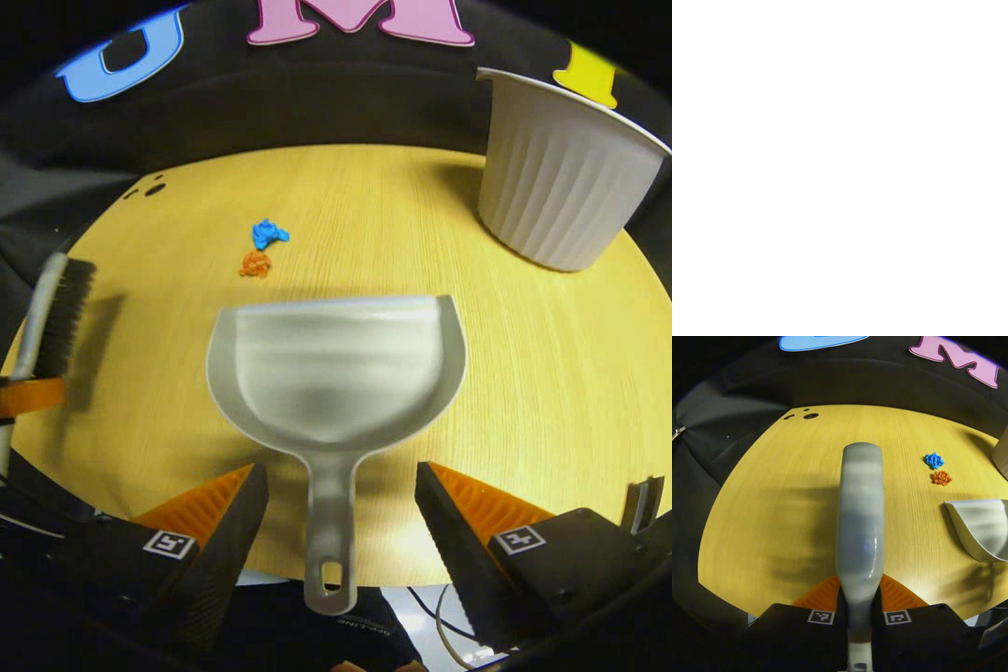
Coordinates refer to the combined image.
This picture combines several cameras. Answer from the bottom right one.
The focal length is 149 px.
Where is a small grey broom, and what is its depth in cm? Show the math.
Location: (860, 513)
Edge pixels: (835, 556), (884, 557)
Span in pixels = √((884 − 835)² + (557 − 556)²) = 49 px
Actual span ≈ 3.6 cm
Distance from the camera = focal length × actual span / span in pixels = 149 × 3.6 / 49 = 10.9 cm
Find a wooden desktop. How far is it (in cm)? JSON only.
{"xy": [771, 504], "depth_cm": 23.7}
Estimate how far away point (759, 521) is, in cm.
21.9
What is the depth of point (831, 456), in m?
0.299
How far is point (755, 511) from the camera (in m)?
0.228
